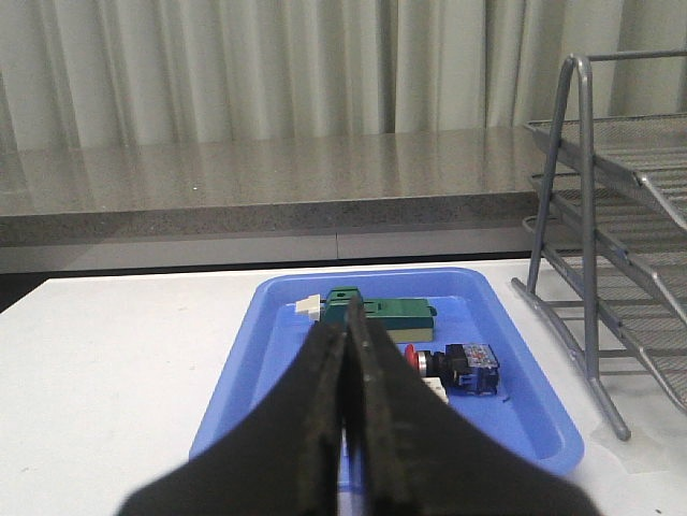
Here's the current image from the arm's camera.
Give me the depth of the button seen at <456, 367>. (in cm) Roughly 44 centimetres from the viewpoint.
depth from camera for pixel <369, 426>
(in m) Roughly 0.08 metres.
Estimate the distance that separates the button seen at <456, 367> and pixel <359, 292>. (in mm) Straight line: 142 millimetres.
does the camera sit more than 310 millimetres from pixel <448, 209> Yes
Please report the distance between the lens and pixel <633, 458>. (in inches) About 15 inches from the camera.
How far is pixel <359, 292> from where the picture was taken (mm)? I'd say 545 millimetres.
